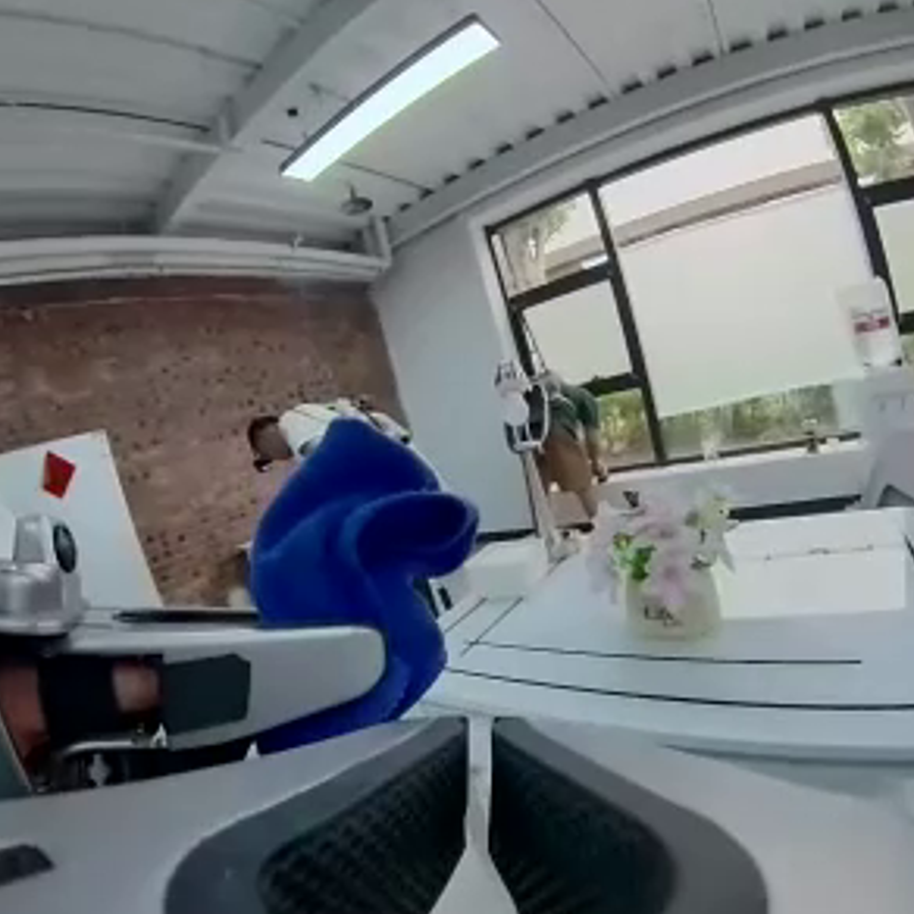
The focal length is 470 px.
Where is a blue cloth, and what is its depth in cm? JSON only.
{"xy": [349, 571], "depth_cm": 16.1}
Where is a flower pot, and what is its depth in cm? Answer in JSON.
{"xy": [668, 564], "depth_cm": 51.5}
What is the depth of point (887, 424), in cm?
208.4
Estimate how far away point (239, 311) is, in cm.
298.5
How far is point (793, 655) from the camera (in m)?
0.464
